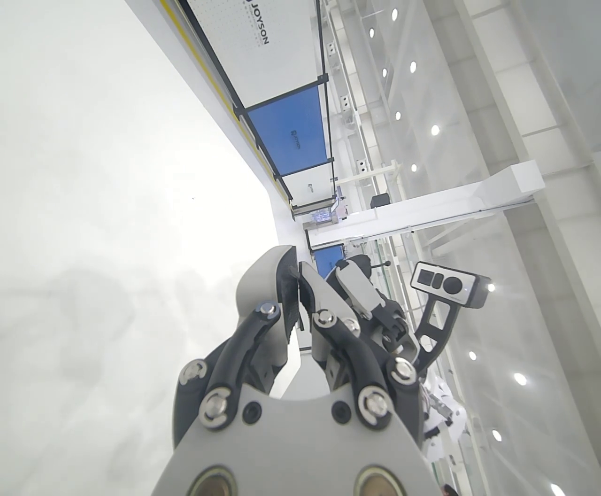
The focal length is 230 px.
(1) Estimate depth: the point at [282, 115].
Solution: About 2.02 metres
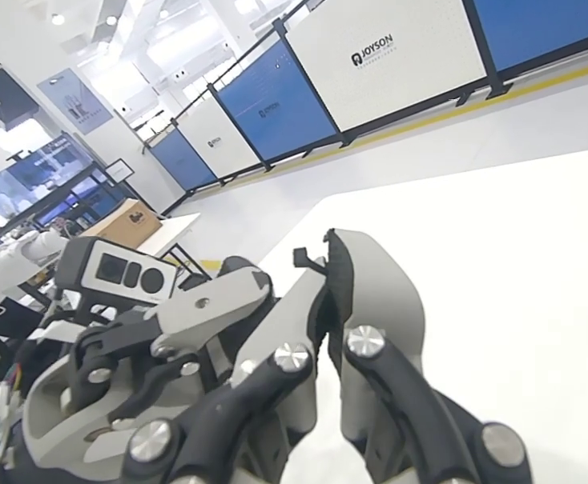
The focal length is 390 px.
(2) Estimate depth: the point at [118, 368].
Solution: About 0.16 metres
